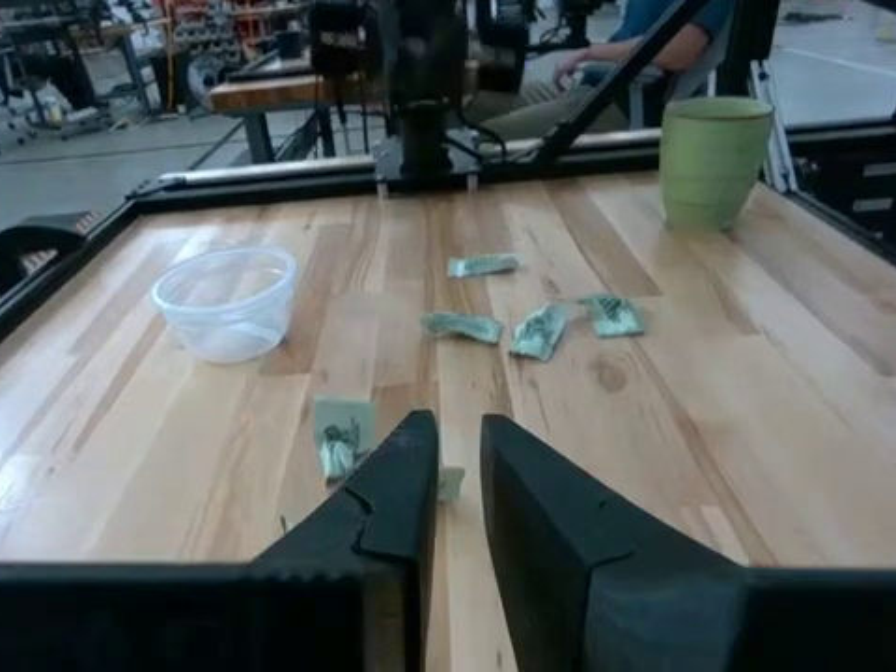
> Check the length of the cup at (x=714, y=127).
About 12 cm, I think.
